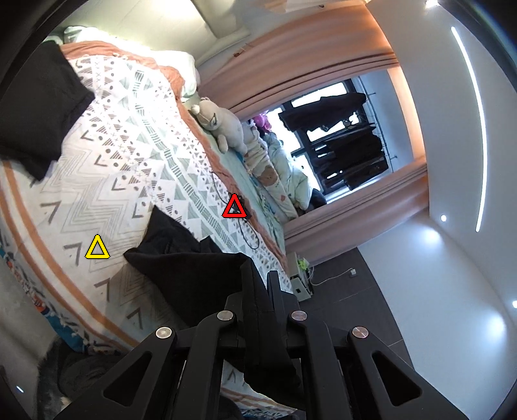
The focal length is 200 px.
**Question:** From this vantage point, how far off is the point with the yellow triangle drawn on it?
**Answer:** About 26.4 centimeters from the camera.

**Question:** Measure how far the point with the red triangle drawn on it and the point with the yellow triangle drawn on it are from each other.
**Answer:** Close to 81.6 centimeters.

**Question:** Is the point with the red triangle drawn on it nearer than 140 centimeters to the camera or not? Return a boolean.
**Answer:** True

